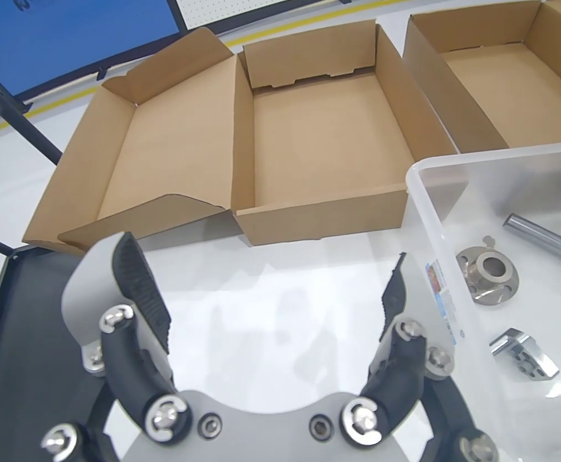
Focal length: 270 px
Looking from the camera, how much further away is the point at (138,111) than the point at (212,141)?
97 mm.
Now find how far the point at (333,130) is from the point at (59,40).
1566 mm.
Of the point at (157,308) and the point at (42,180), which has the smaller depth?
The point at (157,308).
I need the actual distance from the point at (82,327) to the point at (212,141), not the on-screen one.
267 mm.
Say which is nearer to the lens: the point at (82,327) or the point at (333,130).
The point at (82,327).
What distance separates the point at (59,40) from the camera?
1132 mm.
Give an estimate of the distance between the point at (42,180) and the point at (138,111).
1003 mm.
